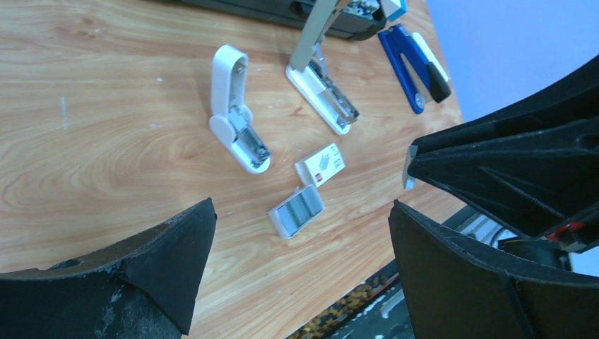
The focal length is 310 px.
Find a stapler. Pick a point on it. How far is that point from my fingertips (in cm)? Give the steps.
Where the fingertips would meet: at (302, 208), depth ≈ 14.9 cm
Stapler: at (421, 73), depth ≈ 49.1 cm
Ahead = object depth − fingertip depth = 49.1 − 14.9 = 34.2 cm
Right of the fingertips ≈ 18.9 cm
Down from the fingertips ≈ -17.7 cm
Distance = √(ahead² + right² + down²) = √(34.2² + 18.9² + (-17.7)²) = 42.9 cm
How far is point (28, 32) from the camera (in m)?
0.192
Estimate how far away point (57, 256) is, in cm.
17.7
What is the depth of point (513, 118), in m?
0.163
